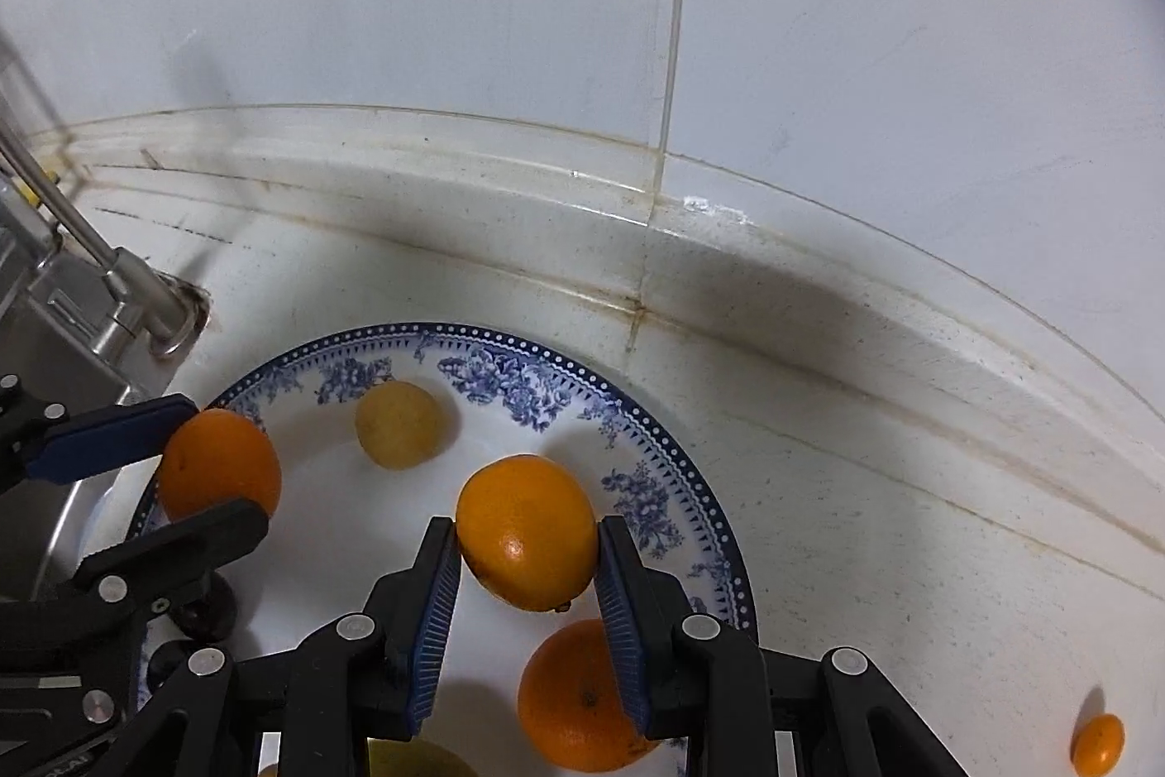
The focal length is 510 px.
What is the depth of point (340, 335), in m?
0.175
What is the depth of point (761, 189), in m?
0.131
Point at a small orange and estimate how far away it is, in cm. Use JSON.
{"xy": [217, 458], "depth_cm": 12.1}
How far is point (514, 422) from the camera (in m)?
0.160
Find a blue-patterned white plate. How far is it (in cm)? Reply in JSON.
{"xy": [350, 520], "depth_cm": 15.4}
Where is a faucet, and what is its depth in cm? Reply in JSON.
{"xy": [148, 304], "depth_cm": 19.5}
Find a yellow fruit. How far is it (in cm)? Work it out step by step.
Pixel: (401, 419)
Edges: (386, 382), (413, 466)
Span in the image = √((413 - 386)² + (466 - 382)²) = 88 px
Physical span ≈ 2.7 cm
Depth = focal length × physical span / span in the image = 510 × 2.7 / 88 = 15.6 cm
